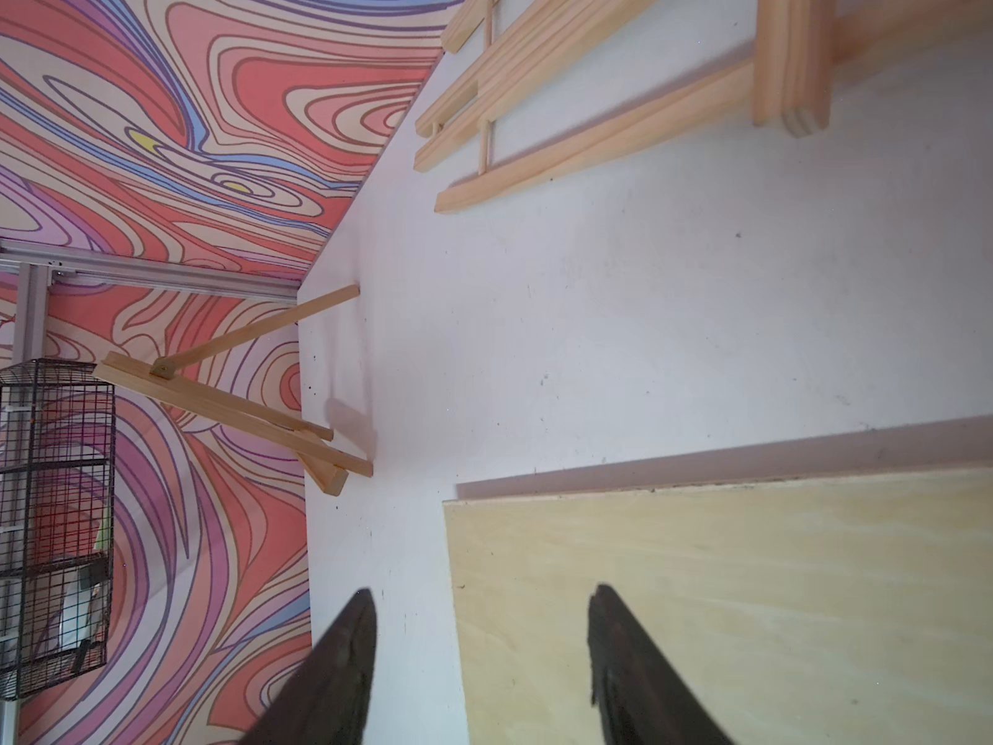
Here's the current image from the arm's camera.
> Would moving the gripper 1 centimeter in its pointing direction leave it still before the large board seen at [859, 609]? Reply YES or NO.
YES
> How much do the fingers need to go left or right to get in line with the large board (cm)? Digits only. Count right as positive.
13.0
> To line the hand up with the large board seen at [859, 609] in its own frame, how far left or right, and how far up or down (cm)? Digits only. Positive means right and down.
[13.0, 4.6]
